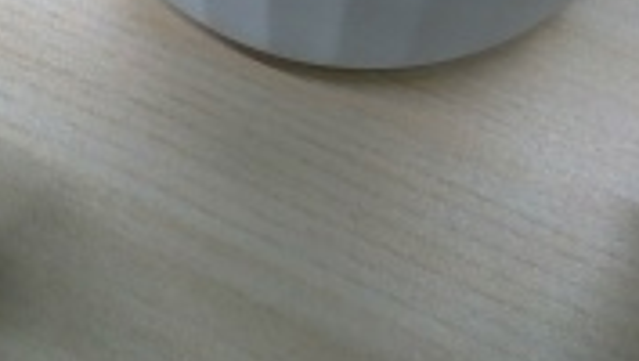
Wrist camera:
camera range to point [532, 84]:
11.3 centimetres
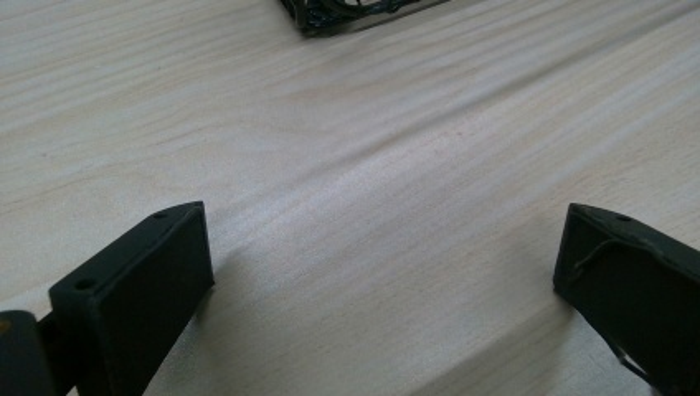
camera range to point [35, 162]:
11.8 centimetres
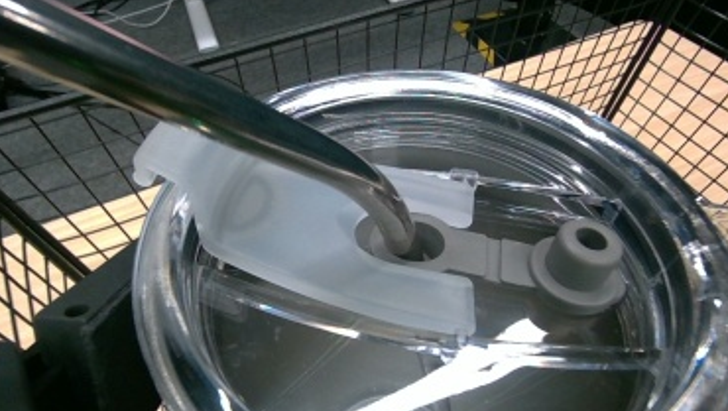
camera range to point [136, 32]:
158.4 centimetres
